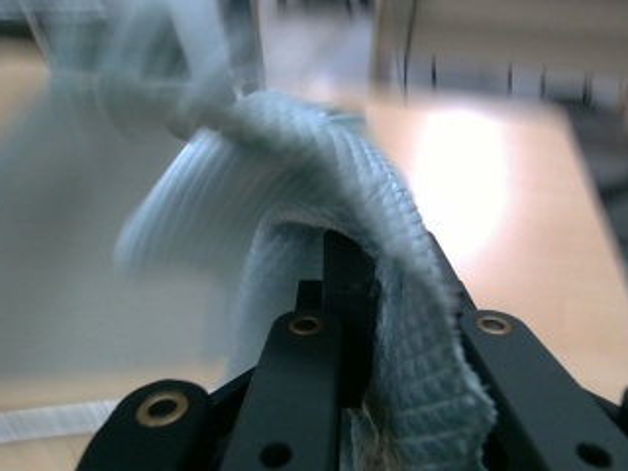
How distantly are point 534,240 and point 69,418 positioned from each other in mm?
331

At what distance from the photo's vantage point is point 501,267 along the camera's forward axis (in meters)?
0.305

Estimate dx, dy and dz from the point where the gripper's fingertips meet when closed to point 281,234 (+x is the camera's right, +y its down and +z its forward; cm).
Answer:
(-2.4, -0.7, 0.1)

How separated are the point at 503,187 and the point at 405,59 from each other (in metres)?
1.304

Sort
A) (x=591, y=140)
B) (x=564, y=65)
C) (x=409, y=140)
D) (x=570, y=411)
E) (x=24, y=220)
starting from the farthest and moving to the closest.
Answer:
1. (x=591, y=140)
2. (x=564, y=65)
3. (x=409, y=140)
4. (x=24, y=220)
5. (x=570, y=411)

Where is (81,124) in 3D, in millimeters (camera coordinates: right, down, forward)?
(-253, -121, 480)

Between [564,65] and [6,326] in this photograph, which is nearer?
[6,326]

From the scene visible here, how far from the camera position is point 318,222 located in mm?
99

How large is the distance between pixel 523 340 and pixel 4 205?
42.1 centimetres

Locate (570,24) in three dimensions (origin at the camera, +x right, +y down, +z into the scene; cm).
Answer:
(83.1, -68.5, 132.3)

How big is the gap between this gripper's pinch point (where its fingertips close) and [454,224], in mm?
252

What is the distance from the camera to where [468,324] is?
0.071 m

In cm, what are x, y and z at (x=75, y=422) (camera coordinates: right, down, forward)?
(-12.2, 9.6, 22.6)

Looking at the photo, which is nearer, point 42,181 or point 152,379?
point 152,379

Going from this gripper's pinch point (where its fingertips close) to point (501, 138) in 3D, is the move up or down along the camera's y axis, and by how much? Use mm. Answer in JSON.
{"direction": "up", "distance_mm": 113}

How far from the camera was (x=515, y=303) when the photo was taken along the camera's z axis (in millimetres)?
280

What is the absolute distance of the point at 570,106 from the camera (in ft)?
6.777

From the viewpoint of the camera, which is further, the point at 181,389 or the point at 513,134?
the point at 513,134

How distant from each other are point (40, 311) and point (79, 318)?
0.028 meters

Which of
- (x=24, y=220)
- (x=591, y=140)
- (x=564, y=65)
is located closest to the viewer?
(x=24, y=220)

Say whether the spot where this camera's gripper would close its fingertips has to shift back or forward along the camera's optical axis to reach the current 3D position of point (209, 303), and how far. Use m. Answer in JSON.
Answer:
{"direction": "forward", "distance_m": 0.173}

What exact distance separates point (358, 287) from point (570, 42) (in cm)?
165.6

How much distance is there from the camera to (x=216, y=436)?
0.205ft

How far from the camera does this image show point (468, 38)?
56.27 inches

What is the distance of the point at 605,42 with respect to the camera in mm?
1322

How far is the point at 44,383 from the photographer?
24.3cm

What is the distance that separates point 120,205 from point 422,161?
27.9 cm
